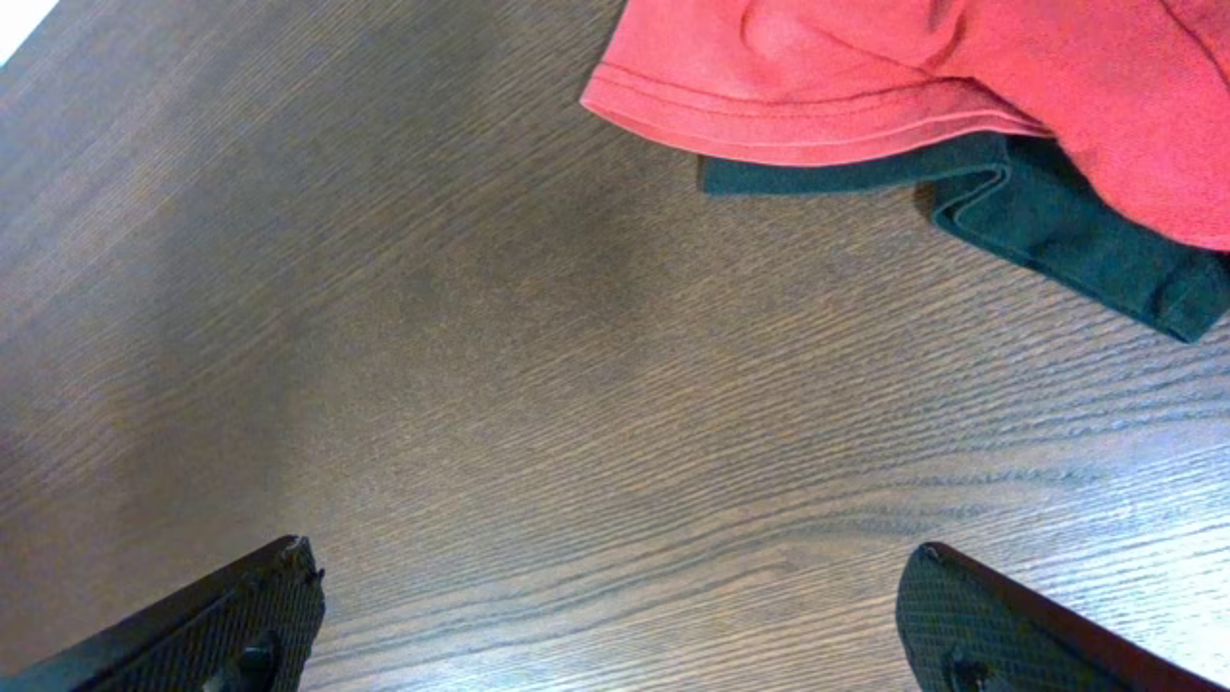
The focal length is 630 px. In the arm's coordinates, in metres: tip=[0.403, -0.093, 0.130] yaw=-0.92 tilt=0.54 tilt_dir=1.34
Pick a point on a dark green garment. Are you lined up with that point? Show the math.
Dark green garment: at (1019, 204)
Spot straight below the gripper: (749, 434)
Error right in the image ≈ 0.082 m
Error up in the image ≈ 0.076 m
Image right, in the arm's axes = (cos(yaw), sin(yaw)) = (cos(-0.92), sin(-0.92)) = (0.606, -0.796)
Image up, in the arm's axes = (-sin(yaw), cos(yaw)) = (0.796, 0.606)
Move = error right × image right + error up × image up = 0.082 × (0.606, -0.796) + 0.076 × (0.796, 0.606) = (0.110, -0.019) m
New position = tip + move = (0.403, -0.093) + (0.110, -0.019) = (0.513, -0.112) m
Distance to move = √(0.110² + (-0.019)²) = 0.112 m
Lined up (within 0.02 m)? 0.112 ≥ 0.02, so no
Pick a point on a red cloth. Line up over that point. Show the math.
Red cloth: at (804, 83)
Spot straight below the gripper: (749, 434)
Error right in the image ≈ 0.019 m
Error up in the image ≈ 0.120 m
Image right, in the arm's axes = (cos(yaw), sin(yaw)) = (cos(-0.92), sin(-0.92)) = (0.606, -0.796)
Image up, in the arm's axes = (-sin(yaw), cos(yaw)) = (0.796, 0.606)
Move = error right × image right + error up × image up = 0.019 × (0.606, -0.796) + 0.120 × (0.796, 0.606) = (0.107, 0.058) m
New position = tip + move = (0.403, -0.093) + (0.107, 0.058) = (0.510, -0.035) m
Distance to move = √(0.107² + 0.058²) = 0.122 m
Lined up before the move (within 0.02 m)? 0.122 ≥ 0.02, so no
